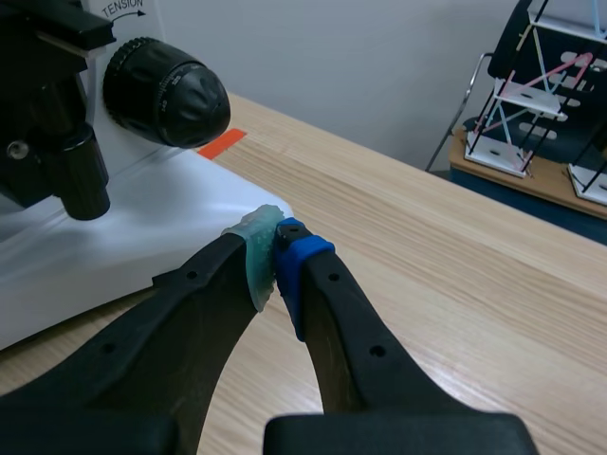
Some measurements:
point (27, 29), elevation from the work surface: 18 cm.
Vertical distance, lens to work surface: 24 cm.
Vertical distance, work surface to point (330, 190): 0 cm.
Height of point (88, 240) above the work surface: 6 cm.
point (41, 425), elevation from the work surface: 18 cm.
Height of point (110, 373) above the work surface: 17 cm.
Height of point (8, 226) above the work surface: 7 cm.
